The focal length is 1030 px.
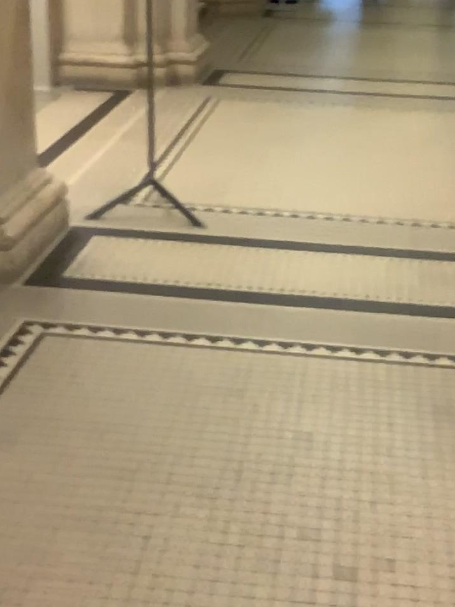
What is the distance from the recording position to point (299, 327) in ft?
11.5

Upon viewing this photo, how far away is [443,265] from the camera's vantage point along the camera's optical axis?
4.03m

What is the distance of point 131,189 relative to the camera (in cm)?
482

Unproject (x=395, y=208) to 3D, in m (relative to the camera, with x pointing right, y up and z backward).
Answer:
(0.77, 0.44, -4.66)

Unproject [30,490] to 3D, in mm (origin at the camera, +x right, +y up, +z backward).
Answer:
(-477, -456, -2566)

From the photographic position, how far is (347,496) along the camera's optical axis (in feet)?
8.42

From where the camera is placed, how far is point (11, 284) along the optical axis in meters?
3.77

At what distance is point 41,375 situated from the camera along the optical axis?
3.14 m

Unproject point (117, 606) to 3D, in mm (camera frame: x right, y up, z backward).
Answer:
(-226, -625, -2176)

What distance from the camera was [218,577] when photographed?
227cm

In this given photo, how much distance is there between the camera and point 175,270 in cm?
395

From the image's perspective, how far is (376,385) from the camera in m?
3.12
